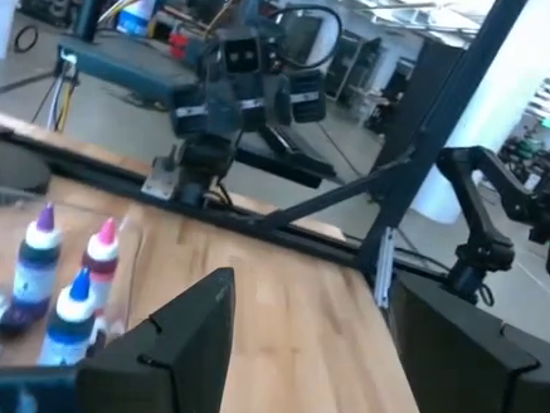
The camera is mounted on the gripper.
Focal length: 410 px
1. Which is at less depth: point (264, 294) or the bottles at (49, 288)? Answer in a sentence.
When point (264, 294) and the bottles at (49, 288) are compared by distance to the camera, the closer is the bottles at (49, 288).
2. Give the depth of point (233, 35) relative to the camera. Tell me briefly.
In camera coordinates, point (233, 35) has a depth of 49.4 centimetres.
3. For my depth test, please say which of point (482, 103) and point (517, 362) is the farther object. Answer in a sentence.
Of point (482, 103) and point (517, 362), the one with the larger depth is point (482, 103).
